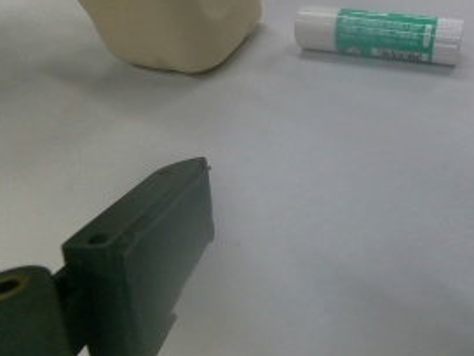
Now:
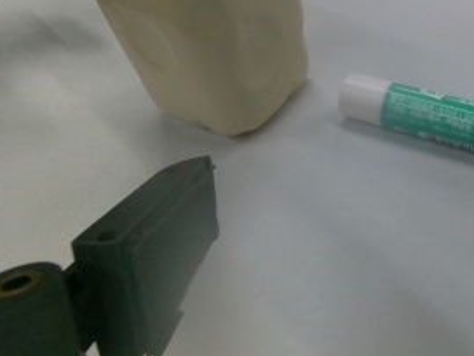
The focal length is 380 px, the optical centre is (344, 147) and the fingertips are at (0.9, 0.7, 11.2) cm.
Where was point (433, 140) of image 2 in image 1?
[384, 55]
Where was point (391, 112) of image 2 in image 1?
[344, 33]
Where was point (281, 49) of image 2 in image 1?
out of view
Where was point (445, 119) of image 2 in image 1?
[393, 32]
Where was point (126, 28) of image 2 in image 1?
out of view
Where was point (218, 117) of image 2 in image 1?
[181, 55]
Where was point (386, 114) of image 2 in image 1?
[340, 36]
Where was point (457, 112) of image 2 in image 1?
[403, 25]
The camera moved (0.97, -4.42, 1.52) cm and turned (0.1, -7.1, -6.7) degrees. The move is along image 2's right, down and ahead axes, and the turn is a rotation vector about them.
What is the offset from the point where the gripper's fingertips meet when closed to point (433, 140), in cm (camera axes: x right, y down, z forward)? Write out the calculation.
Match in image 1: (384, 55)
Lens distortion: small
Without the rotation = (384, 55) rotated by (-0.1, 7.1, 6.7) degrees = (443, 62)
Parallax in y = 62 - 140 = -78 px
Pixels from centre = 62 - 147 = -85 px
Depth = (focal length · move down - pixels from centre · move ahead) / parallax = (380 · (-4.42) - (-85) · 1.52) / (-78) = (-1679.6 - (-129.2)) / (-78) = -1550.4 / (-78) = 19.9 cm
Right of the camera = (x - centre x) · depth / focal length = (433 - 344) · 19.9 / 380 = 4.7 cm
Down from the camera = (y - centre y) · depth / focal length = (140 - 147) · 19.9 / 380 = -0.4 cm
Offset = (right, down, depth) - fingertips = (4.7, -0.4, 19.9) - (0.9, 0.7, 11.2) = (3.8, -1.1, 8.7) cm
Between the fingers? no
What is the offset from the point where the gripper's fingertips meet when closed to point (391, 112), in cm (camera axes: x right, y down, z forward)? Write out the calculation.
Match in image 1: (344, 33)
Lens distortion: small
Without the rotation = (344, 33) rotated by (-0.1, 7.1, 6.7) degrees = (405, 36)
Parallax in y = 36 - 112 = -76 px
Pixels from centre = 36 - 147 = -111 px
Depth = (focal length · move down - pixels from centre · move ahead) / parallax = (380 · (-4.42) - (-111) · 1.52) / (-76) = (-1679.6 - (-168.72)) / (-76) = -1510.88 / (-76) = 19.9 cm
Right of the camera = (x - centre x) · depth / focal length = (391 - 344) · 19.9 / 380 = 2.5 cm
Down from the camera = (y - centre y) · depth / focal length = (112 - 147) · 19.9 / 380 = -1.8 cm
Offset = (right, down, depth) - fingertips = (2.5, -1.8, 19.9) - (0.9, 0.7, 11.2) = (1.6, -2.5, 8.7) cm
Between the fingers? no
